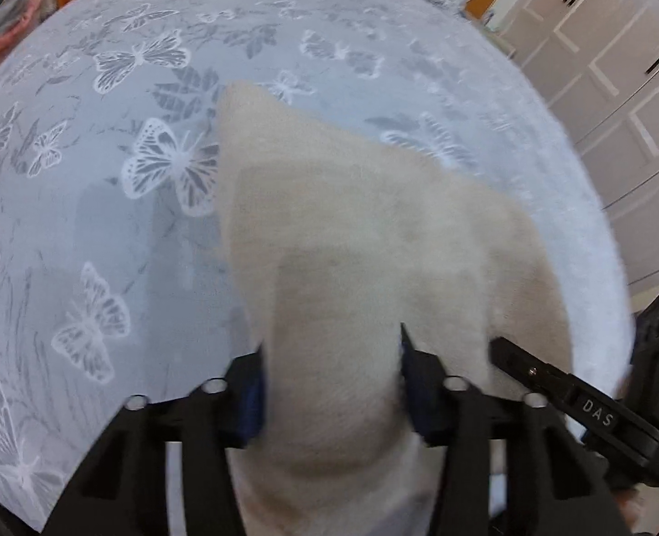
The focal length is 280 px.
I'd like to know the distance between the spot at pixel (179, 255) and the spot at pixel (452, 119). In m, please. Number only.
0.375
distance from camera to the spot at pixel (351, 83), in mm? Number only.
283
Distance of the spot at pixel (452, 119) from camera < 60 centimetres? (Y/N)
Y
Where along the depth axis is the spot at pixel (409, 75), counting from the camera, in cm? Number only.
34.1
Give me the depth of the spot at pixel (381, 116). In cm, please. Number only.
27.5
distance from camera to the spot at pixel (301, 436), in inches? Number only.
3.5
